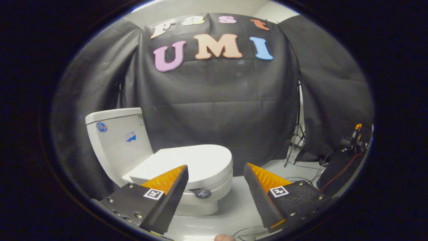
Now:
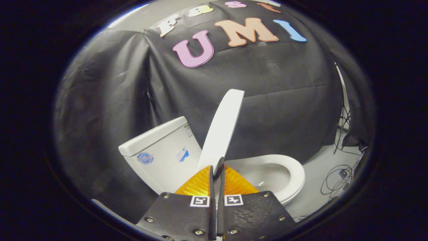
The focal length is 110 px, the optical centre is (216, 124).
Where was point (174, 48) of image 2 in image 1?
[155, 51]
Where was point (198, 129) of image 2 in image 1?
[152, 124]
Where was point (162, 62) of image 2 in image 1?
[141, 61]
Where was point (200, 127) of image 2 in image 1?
[153, 123]
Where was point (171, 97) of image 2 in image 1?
[137, 93]
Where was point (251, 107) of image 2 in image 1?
[198, 112]
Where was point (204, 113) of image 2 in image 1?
[159, 112]
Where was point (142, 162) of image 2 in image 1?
[98, 129]
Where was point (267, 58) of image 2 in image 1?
[224, 72]
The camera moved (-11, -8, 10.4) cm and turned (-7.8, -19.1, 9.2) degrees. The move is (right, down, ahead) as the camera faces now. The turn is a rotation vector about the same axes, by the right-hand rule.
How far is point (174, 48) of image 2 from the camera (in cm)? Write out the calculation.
In image 1: (155, 51)
Lens distortion: too large to triangulate
Depth ≈ 62.8 cm
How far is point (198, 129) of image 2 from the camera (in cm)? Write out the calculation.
In image 1: (152, 124)
Lens distortion: too large to triangulate
Depth ≈ 79.1 cm
